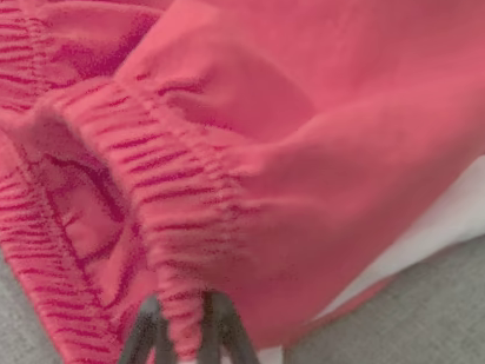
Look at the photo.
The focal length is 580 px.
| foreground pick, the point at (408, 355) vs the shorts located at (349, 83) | point at (408, 355) |
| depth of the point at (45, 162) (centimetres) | 14.2 |
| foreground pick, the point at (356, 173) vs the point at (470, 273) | point at (356, 173) |
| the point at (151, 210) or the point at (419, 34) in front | point at (151, 210) |
